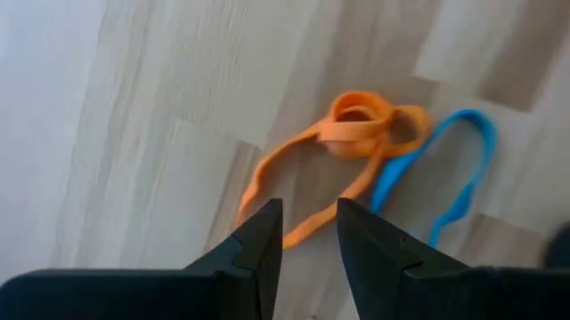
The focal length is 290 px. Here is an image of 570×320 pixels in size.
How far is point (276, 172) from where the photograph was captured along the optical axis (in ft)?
0.398

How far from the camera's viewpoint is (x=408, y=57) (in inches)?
4.22

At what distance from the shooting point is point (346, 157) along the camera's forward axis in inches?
4.27

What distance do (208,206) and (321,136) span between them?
6.1cm

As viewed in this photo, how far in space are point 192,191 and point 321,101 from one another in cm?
6.9

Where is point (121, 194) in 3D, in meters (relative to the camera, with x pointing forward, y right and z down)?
(0.135, -0.078, 0.015)

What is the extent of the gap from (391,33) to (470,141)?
0.050 m

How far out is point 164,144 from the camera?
0.420 ft

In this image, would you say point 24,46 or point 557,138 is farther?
point 24,46

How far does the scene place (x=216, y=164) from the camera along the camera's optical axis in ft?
0.412

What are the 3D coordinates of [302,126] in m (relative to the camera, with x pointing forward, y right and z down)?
(0.117, 0.006, -0.014)

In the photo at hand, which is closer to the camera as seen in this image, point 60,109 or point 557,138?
point 557,138

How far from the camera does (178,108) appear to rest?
0.125 meters

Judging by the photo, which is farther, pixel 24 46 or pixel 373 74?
pixel 24 46

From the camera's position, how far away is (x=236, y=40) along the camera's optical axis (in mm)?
116

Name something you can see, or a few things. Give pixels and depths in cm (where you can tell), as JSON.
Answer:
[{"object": "orange band", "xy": [353, 132]}, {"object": "blue band", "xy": [454, 169]}, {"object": "table", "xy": [134, 107], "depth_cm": 12.8}]

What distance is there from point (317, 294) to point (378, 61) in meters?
0.100

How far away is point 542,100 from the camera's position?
0.102 meters
